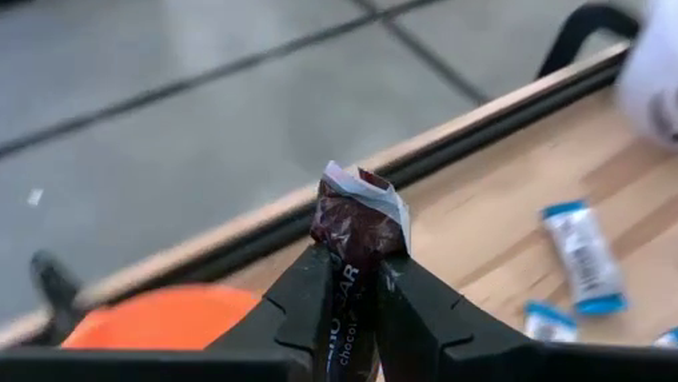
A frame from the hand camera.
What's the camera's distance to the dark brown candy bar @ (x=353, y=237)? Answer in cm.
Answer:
~9.7 centimeters
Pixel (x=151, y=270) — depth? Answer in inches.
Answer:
~12.5 inches
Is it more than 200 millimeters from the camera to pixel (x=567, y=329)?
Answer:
yes
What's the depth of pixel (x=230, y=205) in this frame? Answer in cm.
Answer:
~140.8 centimeters
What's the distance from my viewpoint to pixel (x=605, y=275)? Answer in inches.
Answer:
~12.5 inches
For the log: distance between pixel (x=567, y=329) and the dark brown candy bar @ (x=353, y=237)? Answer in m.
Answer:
~0.271 meters
